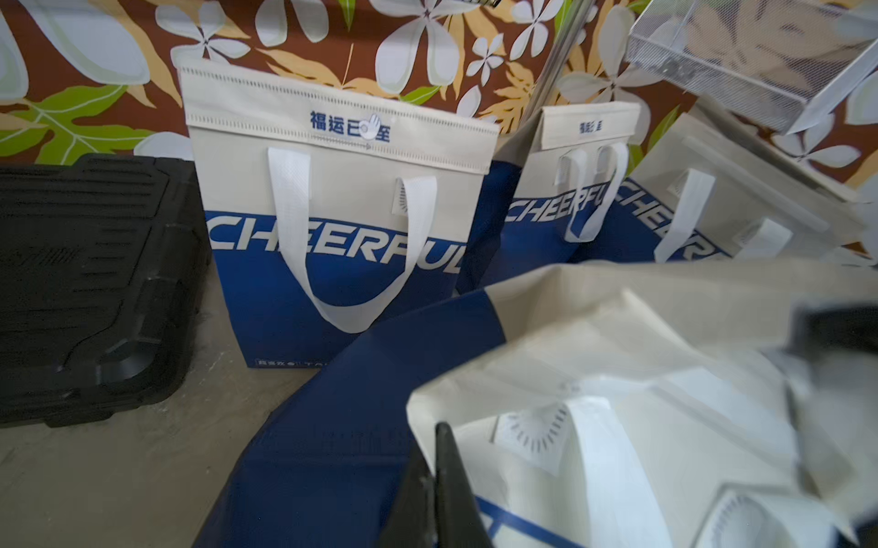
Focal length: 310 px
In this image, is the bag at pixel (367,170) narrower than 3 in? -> no
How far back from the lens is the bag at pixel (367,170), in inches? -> The bag at pixel (367,170) sits about 8.6 in away.
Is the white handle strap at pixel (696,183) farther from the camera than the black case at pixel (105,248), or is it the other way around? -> The farther one is the white handle strap.
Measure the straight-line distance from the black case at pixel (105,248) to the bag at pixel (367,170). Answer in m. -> I get 0.283 m.
